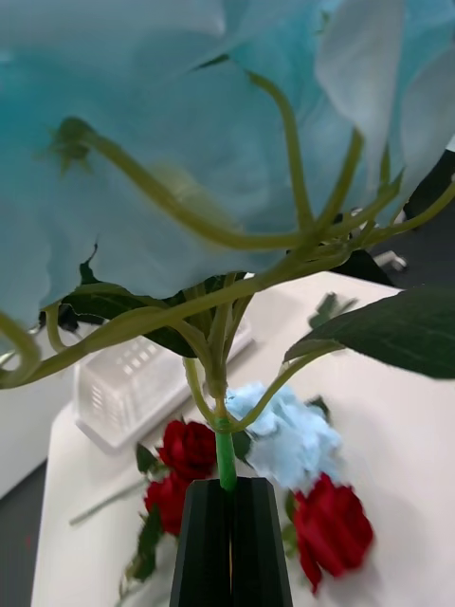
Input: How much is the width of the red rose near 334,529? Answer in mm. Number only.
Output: 69
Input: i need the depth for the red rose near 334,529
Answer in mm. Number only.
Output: 308
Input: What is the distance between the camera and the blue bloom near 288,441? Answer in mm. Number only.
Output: 375
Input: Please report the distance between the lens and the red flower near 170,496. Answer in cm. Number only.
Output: 45.1
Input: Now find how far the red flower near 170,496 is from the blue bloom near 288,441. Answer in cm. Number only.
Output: 17.9
